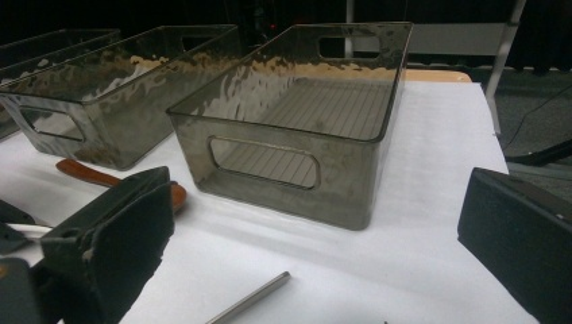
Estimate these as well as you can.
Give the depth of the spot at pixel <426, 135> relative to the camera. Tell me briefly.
Estimated at 0.291 metres.
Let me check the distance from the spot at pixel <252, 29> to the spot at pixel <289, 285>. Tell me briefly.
approx 1.971 metres
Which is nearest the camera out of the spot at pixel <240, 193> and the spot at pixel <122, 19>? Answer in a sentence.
The spot at pixel <240, 193> is closer to the camera.
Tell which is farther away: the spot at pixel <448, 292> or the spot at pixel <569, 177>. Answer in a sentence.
That would be the spot at pixel <569, 177>.
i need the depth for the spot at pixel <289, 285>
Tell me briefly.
0.178 metres or so.
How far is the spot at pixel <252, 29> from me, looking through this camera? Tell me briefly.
Close to 1.899 metres.
